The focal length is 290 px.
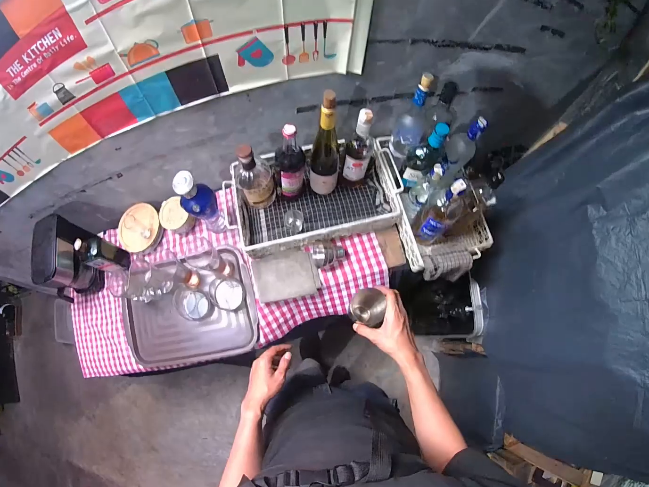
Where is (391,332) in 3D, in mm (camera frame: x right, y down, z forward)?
(125, 167, 517)

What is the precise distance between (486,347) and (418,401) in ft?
2.06

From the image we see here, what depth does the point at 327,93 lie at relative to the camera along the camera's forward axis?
18.91 inches

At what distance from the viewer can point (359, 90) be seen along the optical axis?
24.25 inches

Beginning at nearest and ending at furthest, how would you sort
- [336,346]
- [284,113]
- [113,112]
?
[113,112] → [284,113] → [336,346]

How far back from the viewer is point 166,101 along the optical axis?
1.555 feet

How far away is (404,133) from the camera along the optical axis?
68.3 centimetres

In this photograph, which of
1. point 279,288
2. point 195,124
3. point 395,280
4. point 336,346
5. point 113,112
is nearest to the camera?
point 113,112

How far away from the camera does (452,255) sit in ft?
2.24

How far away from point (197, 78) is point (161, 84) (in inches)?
2.88

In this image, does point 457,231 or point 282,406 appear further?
point 457,231

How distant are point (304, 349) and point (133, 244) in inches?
38.11

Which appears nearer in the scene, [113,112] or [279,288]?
[113,112]

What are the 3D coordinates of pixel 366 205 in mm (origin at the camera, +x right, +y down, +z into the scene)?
(118, -106, 806)

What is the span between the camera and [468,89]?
0.66 meters

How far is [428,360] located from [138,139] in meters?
1.57

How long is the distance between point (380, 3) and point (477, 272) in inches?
33.56

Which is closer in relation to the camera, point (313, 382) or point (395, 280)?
point (313, 382)

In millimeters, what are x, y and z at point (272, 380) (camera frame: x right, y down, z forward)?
(-103, 272, 525)

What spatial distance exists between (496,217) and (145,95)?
0.96 m

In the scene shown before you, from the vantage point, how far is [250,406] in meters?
0.49

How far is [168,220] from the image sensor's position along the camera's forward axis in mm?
752

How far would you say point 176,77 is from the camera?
435 millimetres
